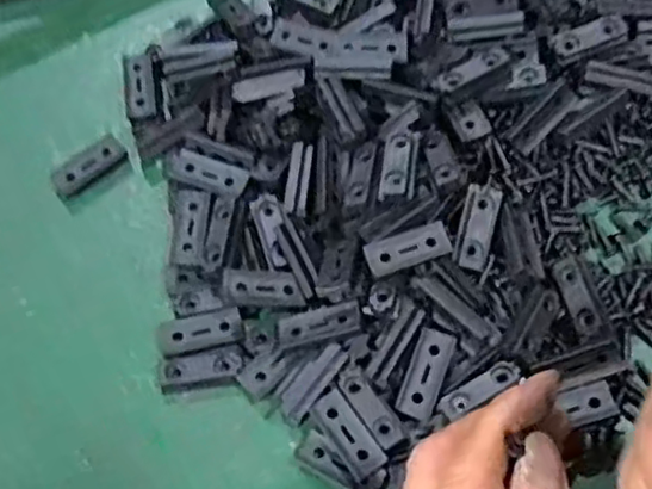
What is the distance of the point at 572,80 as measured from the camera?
1.172ft

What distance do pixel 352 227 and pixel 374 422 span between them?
3.29 inches

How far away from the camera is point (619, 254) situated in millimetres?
339

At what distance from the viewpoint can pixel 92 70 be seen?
0.40m

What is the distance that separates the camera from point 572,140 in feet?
1.15

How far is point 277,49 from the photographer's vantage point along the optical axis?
15.00 inches

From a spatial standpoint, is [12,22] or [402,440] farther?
[12,22]

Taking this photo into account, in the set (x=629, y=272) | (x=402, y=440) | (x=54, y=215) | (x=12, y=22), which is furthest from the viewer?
(x=12, y=22)

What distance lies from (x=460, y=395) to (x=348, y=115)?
12.8 cm

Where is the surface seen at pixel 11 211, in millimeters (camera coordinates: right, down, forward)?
(-144, -15, 367)

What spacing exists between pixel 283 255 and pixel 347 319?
0.133 feet

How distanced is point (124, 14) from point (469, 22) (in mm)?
180

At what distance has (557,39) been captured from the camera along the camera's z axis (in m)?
0.36

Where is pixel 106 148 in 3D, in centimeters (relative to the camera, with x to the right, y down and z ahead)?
(-10.3, -4.5, 37.5)

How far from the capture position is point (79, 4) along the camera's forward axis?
1.376 feet

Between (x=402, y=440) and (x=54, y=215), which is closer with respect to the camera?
(x=402, y=440)

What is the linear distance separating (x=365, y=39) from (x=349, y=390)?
0.530 feet

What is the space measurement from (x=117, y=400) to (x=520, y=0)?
0.25 m

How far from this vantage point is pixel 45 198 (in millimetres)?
370

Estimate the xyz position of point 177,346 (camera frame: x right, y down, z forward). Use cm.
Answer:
(-6.2, 4.3, 33.3)

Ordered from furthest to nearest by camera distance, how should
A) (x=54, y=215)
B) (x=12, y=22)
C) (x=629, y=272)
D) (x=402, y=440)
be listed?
(x=12, y=22) → (x=54, y=215) → (x=629, y=272) → (x=402, y=440)

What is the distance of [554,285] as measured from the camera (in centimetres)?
32.2

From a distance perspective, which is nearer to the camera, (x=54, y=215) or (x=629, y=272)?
(x=629, y=272)
